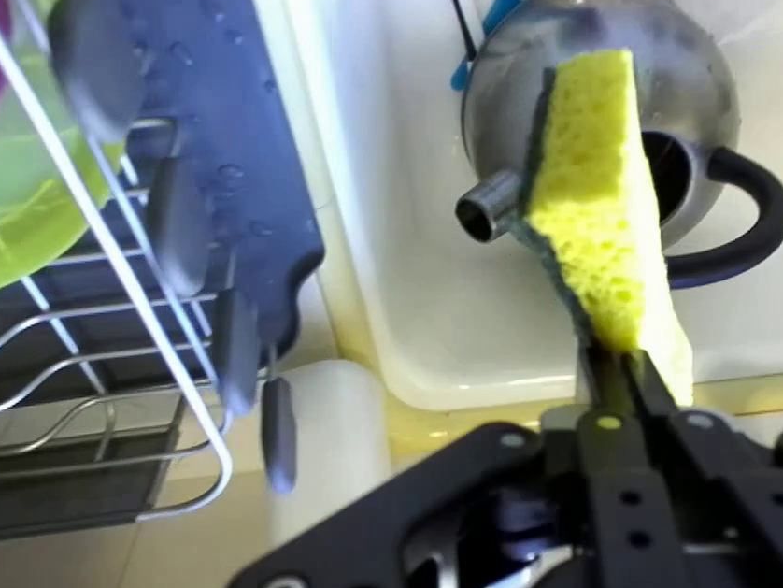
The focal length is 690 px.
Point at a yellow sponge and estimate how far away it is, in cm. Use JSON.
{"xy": [592, 191], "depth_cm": 13.7}
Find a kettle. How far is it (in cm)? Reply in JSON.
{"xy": [519, 68], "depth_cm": 44.8}
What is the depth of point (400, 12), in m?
0.466
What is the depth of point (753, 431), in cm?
50.8
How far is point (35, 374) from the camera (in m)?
0.371
